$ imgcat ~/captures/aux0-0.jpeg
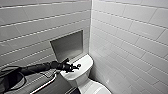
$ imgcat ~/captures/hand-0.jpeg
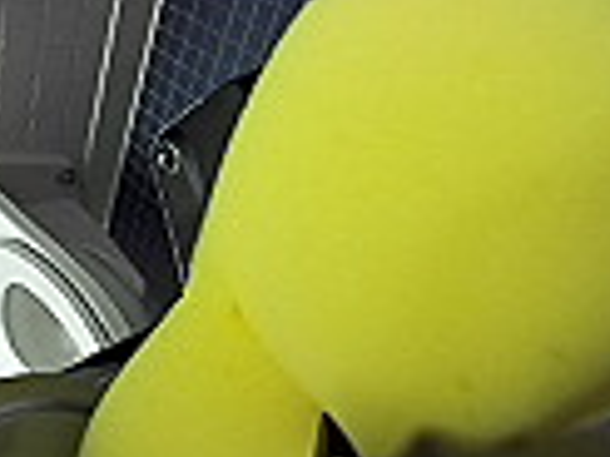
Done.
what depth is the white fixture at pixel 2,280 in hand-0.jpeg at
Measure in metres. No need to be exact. Approximately 0.78 m.
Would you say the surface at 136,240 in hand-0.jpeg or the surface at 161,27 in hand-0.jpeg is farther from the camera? The surface at 136,240 in hand-0.jpeg.
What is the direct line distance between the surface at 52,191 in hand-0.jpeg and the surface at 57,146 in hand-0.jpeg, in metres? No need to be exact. Approximately 0.11 m.
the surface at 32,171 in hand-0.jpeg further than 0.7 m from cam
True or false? True.
